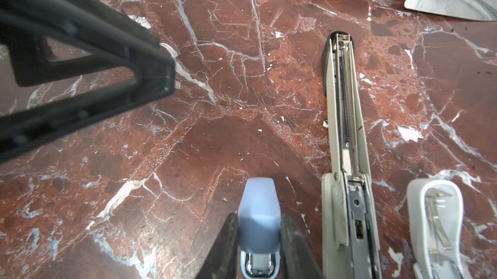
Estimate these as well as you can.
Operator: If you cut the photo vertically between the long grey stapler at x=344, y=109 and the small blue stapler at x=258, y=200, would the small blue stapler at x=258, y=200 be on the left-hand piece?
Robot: yes
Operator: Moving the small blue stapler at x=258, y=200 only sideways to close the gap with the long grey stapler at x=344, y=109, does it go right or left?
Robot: right
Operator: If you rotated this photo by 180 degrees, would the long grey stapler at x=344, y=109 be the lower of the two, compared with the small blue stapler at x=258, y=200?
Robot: yes
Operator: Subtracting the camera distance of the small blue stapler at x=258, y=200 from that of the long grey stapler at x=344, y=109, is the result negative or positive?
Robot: positive
